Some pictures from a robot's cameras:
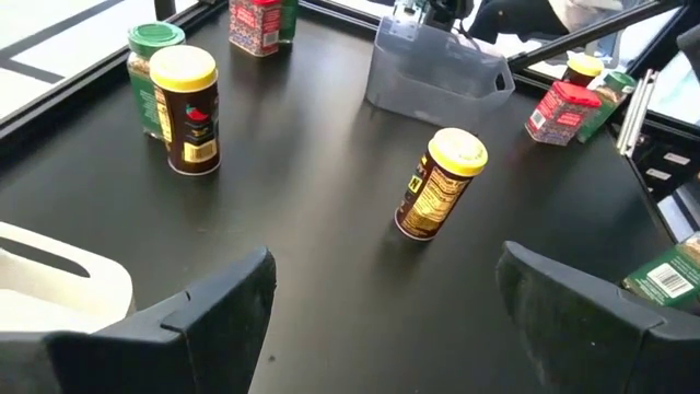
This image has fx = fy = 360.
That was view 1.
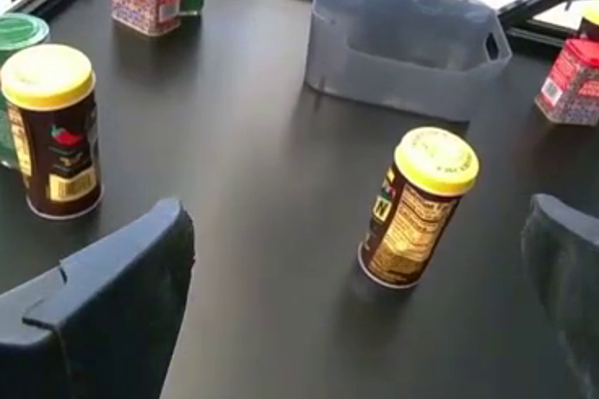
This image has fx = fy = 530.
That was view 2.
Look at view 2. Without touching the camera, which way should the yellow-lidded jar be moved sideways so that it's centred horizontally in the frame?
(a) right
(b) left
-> (b)
